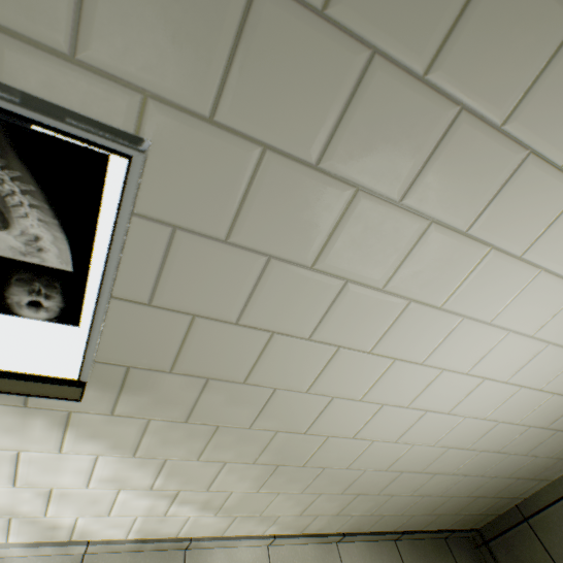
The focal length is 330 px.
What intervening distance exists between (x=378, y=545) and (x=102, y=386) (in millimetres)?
2333

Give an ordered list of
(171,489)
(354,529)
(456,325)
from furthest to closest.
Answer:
(354,529) → (171,489) → (456,325)

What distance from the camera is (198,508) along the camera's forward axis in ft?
5.36

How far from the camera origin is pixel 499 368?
1403 mm

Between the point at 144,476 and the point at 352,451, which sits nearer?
the point at 144,476

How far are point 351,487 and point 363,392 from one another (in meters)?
0.83

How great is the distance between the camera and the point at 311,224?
0.84 m

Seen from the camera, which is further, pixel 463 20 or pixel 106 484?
pixel 106 484

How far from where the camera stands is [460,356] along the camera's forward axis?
1299mm

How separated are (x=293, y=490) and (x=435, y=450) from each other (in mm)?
756

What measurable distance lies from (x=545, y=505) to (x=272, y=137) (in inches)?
122

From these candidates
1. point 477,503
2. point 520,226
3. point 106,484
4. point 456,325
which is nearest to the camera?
point 520,226

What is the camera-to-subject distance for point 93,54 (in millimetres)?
555

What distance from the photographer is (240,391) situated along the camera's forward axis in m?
1.17

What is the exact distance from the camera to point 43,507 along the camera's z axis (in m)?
1.37

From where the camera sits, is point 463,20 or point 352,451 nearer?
point 463,20

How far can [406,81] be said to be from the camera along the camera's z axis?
26.9 inches

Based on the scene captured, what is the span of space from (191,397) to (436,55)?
1.16m

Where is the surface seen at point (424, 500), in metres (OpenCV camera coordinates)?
(0.89, 1.37, 2.14)

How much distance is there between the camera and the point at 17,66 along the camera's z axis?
1.78ft

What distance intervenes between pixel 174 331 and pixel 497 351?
1220mm

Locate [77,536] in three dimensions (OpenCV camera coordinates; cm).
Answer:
(-96, 120, 157)

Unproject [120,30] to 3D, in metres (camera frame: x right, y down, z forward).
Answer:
(-0.28, -0.43, 0.54)
